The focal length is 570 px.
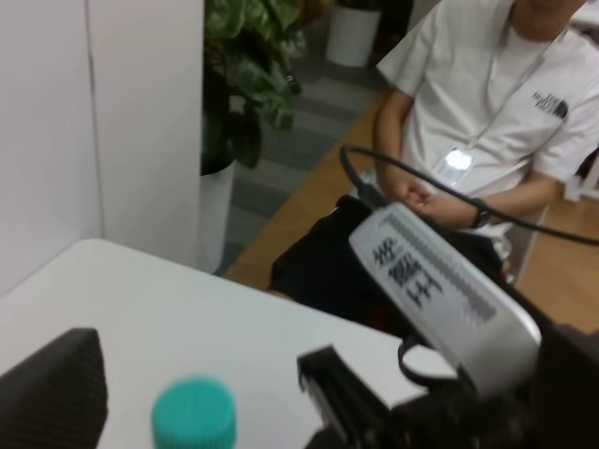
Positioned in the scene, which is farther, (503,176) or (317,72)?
(317,72)

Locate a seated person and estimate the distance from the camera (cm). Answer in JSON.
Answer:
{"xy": [487, 122], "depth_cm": 134.5}

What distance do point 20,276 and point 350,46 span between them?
12.483 ft

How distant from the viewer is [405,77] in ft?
4.78

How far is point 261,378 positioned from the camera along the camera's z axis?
58.6 centimetres

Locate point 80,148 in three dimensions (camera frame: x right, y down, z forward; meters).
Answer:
(-0.277, -0.099, 0.706)

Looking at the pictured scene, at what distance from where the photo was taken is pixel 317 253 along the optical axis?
122.6cm

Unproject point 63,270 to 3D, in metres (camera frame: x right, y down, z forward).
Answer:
(-0.287, 0.050, 0.679)

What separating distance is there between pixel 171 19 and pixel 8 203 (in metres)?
0.40

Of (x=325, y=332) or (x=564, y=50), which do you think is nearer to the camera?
(x=325, y=332)

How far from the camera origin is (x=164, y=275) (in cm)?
70.3

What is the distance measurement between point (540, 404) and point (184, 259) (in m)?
1.15

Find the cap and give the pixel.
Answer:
(195, 412)

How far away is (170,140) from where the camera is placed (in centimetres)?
97.4

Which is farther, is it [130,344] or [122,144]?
[122,144]

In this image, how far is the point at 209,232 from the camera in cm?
175.1

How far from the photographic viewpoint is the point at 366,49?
164.52 inches

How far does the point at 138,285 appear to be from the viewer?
677 millimetres

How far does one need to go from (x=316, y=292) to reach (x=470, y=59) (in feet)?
2.17
